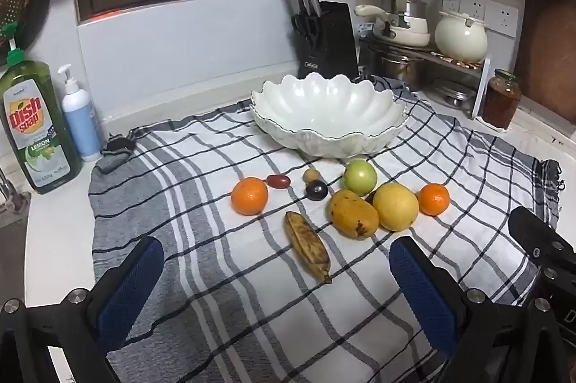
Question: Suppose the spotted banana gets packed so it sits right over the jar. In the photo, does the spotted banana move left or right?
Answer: right

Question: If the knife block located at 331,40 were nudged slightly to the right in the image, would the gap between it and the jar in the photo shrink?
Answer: yes

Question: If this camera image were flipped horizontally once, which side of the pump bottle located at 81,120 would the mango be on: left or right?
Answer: left

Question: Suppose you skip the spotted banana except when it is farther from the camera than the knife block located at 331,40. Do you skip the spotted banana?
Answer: yes

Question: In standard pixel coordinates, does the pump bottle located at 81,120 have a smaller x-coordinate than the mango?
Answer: yes

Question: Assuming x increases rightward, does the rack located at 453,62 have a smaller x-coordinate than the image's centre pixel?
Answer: no

